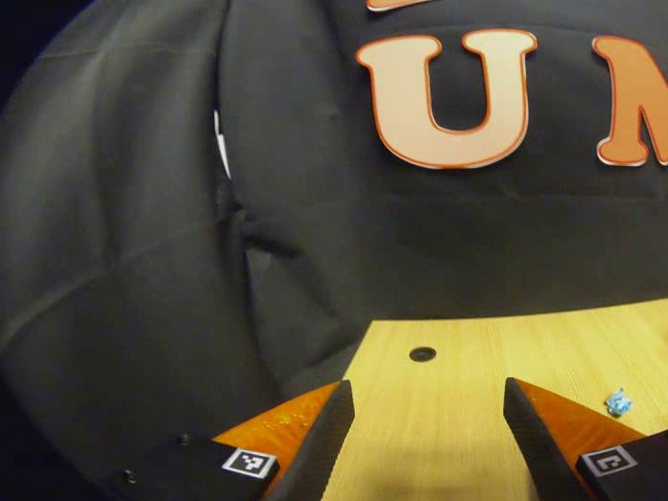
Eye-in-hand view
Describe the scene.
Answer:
A gripper with two dark and orange fingers, each bearing a black-and-white square marker, is open over a light wooden tabletop. A small crumpled blue item lies near the right finger, and a round dark hole is in the table. Behind it hangs dark fabric with large orange and peach letters on it.
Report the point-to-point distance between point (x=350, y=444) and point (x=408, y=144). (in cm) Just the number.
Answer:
56.3
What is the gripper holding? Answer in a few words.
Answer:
Nothing, it's empty.
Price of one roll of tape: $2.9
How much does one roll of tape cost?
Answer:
One roll of tape costs $2.9.
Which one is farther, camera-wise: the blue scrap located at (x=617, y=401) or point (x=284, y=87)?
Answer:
point (x=284, y=87)
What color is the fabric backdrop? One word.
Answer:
Black
